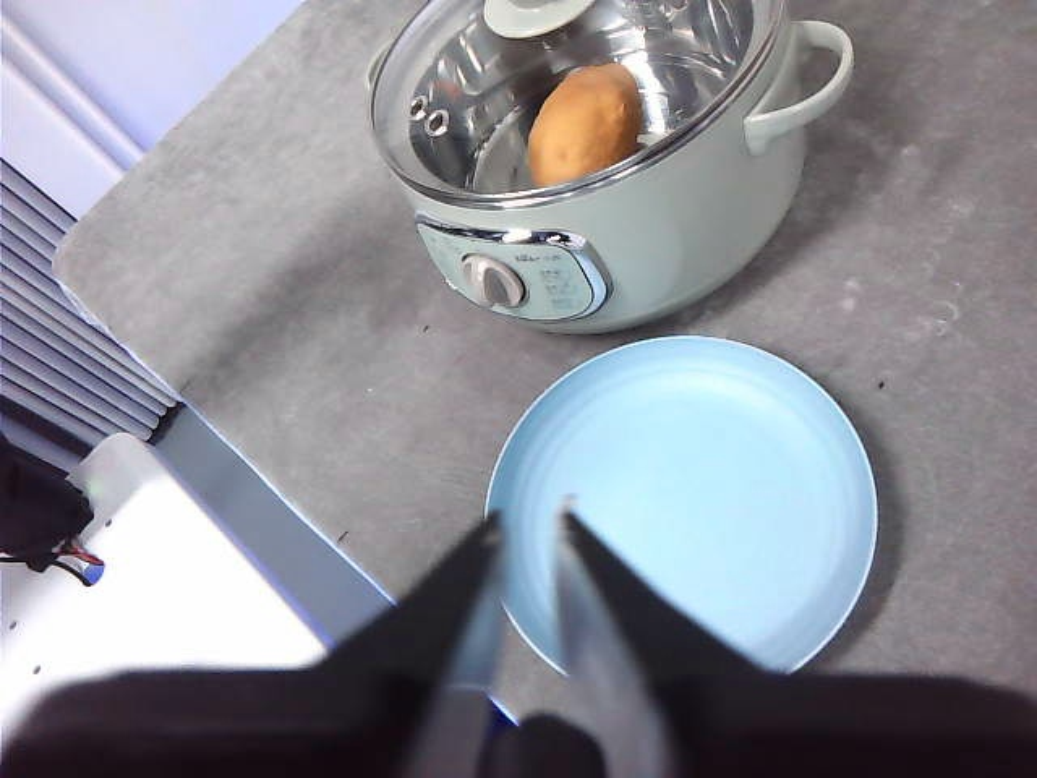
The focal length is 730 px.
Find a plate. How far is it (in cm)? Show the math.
Location: (707, 461)
Edge pixels: (488, 501), (875, 504)
Apparent size = sqrt((875 - 488)**2 + (504 - 501)**2) = 387 px
True size ~ 20.1 cm
Distance = focal length * true size / apparent size = 730 * 20.1 / 387 = 37.9 cm
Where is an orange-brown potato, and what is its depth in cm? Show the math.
Location: (585, 130)
Edge pixels: (530, 136), (640, 108)
Apparent size = sqrt((640 - 530)**2 + (136 - 108)**2) = 114 px
True size ~ 6.9 cm
Distance = focal length * true size / apparent size = 730 * 6.9 / 114 = 44.2 cm
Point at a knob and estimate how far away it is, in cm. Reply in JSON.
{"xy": [495, 284], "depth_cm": 40.6}
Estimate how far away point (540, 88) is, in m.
0.49
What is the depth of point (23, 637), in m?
0.52
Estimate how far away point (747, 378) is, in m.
0.41
